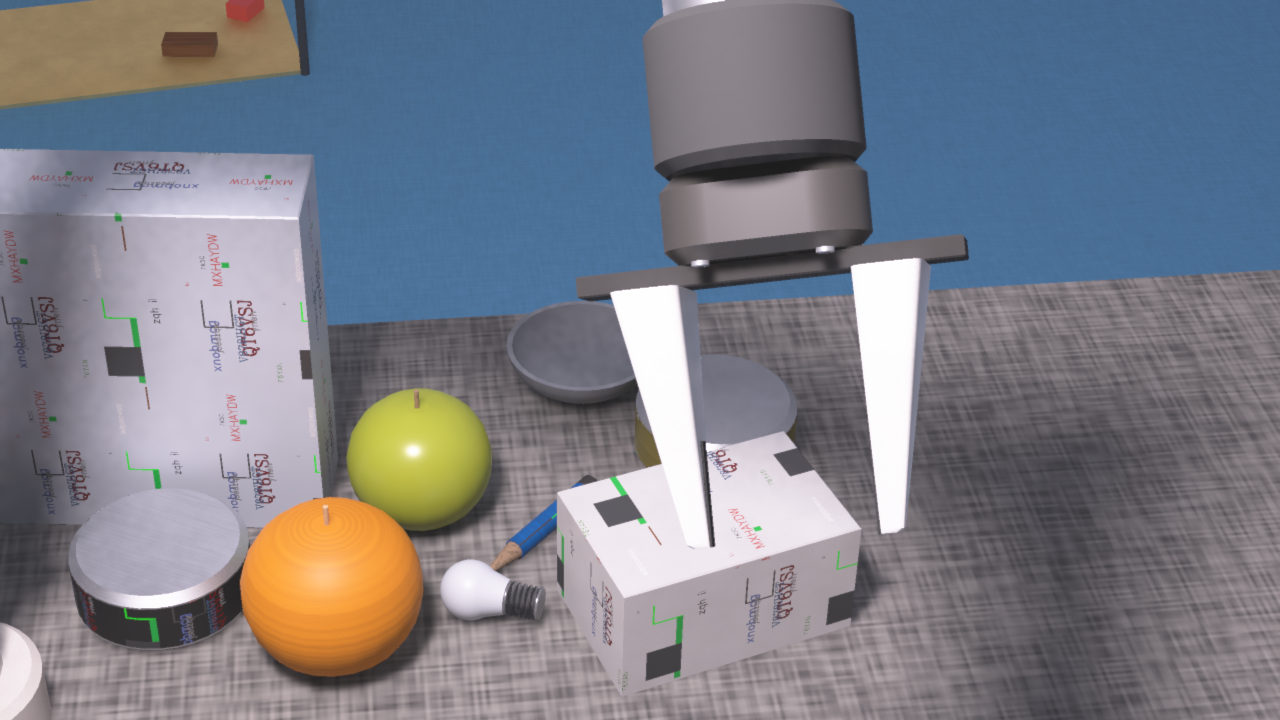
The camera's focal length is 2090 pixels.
further back: the bowl at [572, 352] or the box at [706, 594]: The bowl.
the bulb at [488, 593] range from camera: 100 cm.
spatial distance the can at [159, 568] to the bowl at [572, 352]: 29 cm.
farther of the can at [159, 568] and the spot at [901, 199]: The spot at [901, 199].
